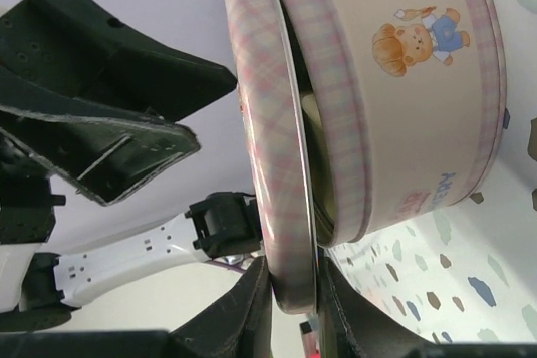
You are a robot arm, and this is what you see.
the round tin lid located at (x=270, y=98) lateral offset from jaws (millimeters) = left: 6
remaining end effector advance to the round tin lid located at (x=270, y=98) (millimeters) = 8
